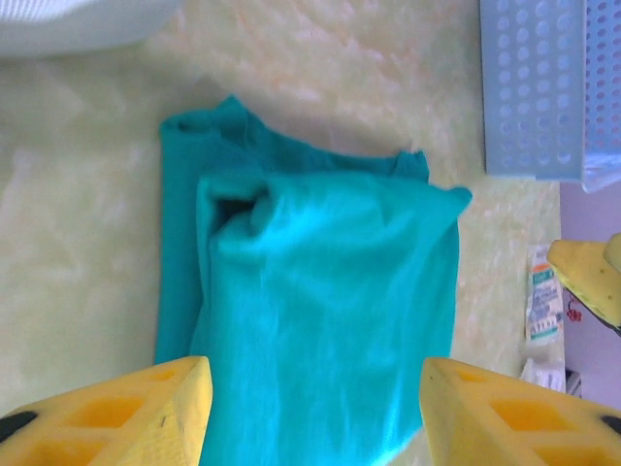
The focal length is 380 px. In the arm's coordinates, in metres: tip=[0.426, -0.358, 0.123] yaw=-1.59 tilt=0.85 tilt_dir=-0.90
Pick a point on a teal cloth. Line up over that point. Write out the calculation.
Teal cloth: at (309, 257)
Where the gripper would land: (209, 310)
Gap right in the picture ≈ 0.048 m
Gap up in the picture ≈ 0.017 m
Picture right, in the arm's axes = (cos(yaw), sin(yaw)) = (cos(-1.59), sin(-1.59)) = (-0.019, -1.000)
Picture up, in the arm's axes = (-sin(yaw), cos(yaw)) = (1.000, -0.019)
Move = gap right · picture right + gap up · picture up = 0.048 · (-0.019, -1.000) + 0.017 · (1.000, -0.019) = (0.016, -0.048) m
New position = tip + move = (0.426, -0.358) + (0.016, -0.048) = (0.442, -0.406) m
Distance to move = √(0.016² + (-0.048)²) = 0.051 m
Lined up to begin with (within 0.02 m)? 0.051 ≥ 0.02, so no
